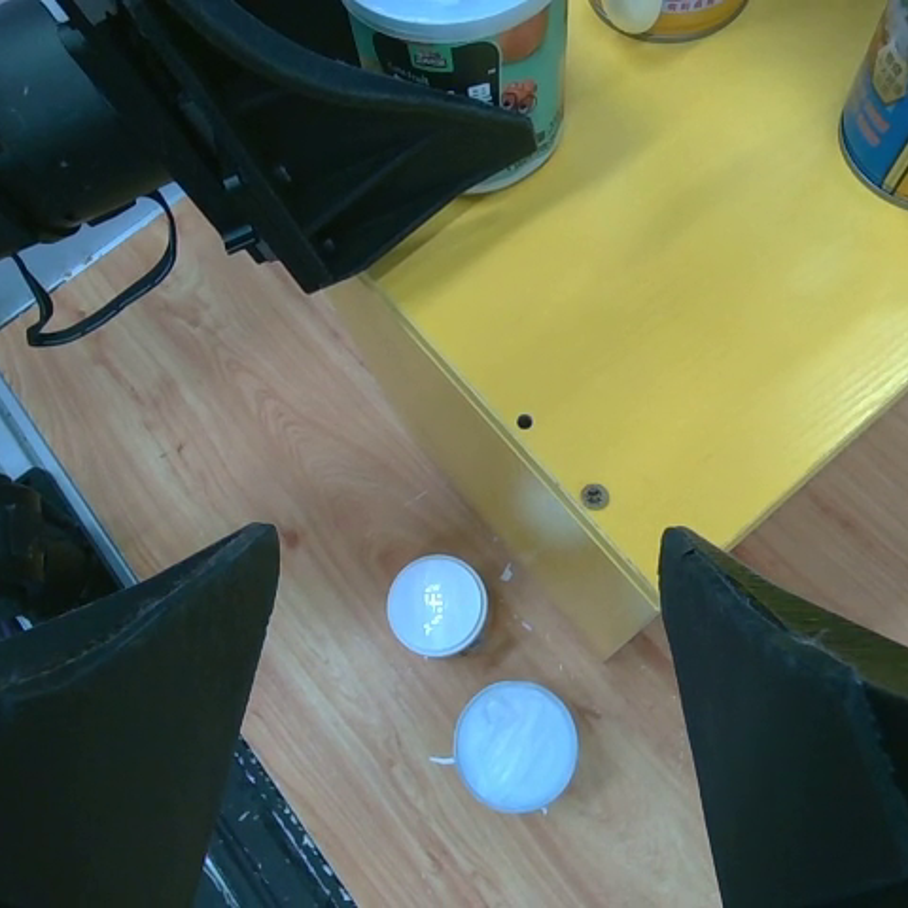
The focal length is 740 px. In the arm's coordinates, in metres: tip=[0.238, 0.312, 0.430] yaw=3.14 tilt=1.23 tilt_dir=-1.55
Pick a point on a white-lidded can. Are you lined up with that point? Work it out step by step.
White-lidded can: pixel (437, 606)
Going straight down, the gripper lands at: (533, 677)
Error right in the image ≈ -0.060 m
Error up in the image ≈ 0.041 m
Image right, in the arm's axes = (cos(yaw), sin(yaw)) = (cos(3.14), sin(3.14)) = (-1.000, 0.002)
Image up, in the arm's axes = (-sin(yaw), cos(yaw)) = (-0.002, -1.000)
Move = error right * image right + error up * image up = -0.060 * (-1.000, 0.002) + 0.041 * (-0.002, -1.000) = (0.060, -0.041) m
Goal = tip + move = (0.238, 0.312) + (0.060, -0.041) = (0.298, 0.271) m
Length of the move = sqrt(0.060^2 + (-0.041)^2) = 0.073 m
Lined up (within 0.02 m)? 0.073 >= 0.02, so no
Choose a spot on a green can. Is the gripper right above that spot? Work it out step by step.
Green can: pixel (492, 52)
Going straight down, the gripper lands at: (533, 677)
Error right in the image ≈ 0.005 m, ignoring height (the point only appears left of the landing spot because of the viewpoint)
Error up in the image ≈ 0.140 m
Image right, in the arm's axes = (cos(yaw), sin(yaw)) = (cos(3.14), sin(3.14)) = (-1.000, 0.002)
Image up, in the arm's axes = (-sin(yaw), cos(yaw)) = (-0.002, -1.000)
Move = error right * image right + error up * image up = 0.005 * (-1.000, 0.002) + 0.140 * (-0.002, -1.000) = (-0.005, -0.140) m
Goal = tip + move = (0.238, 0.312) + (-0.005, -0.140) = (0.233, 0.172) m
Length of the move = sqrt((-0.005)^2 + (-0.140)^2) = 0.140 m
Lined up (within 0.02 m)? 0.140 >= 0.02, so no
